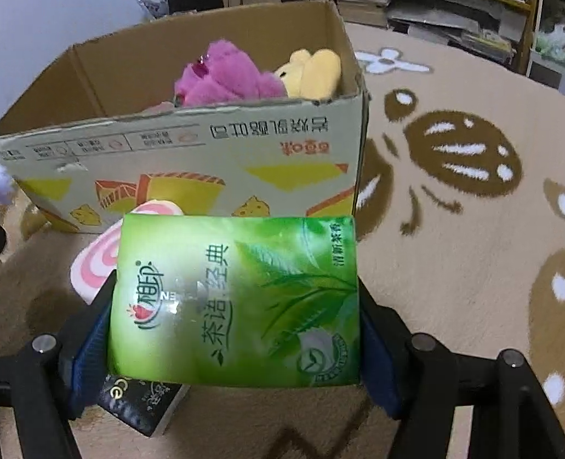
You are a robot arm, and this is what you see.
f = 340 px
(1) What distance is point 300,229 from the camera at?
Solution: 10.0 cm
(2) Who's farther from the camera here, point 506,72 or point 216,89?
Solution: Point 506,72
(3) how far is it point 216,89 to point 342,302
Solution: 11.4 cm
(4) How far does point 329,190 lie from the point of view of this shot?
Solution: 19.1 cm
